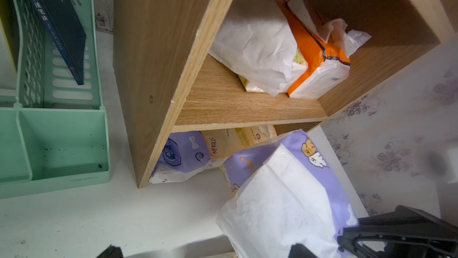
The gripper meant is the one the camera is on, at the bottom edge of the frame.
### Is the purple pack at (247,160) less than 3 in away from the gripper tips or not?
No.

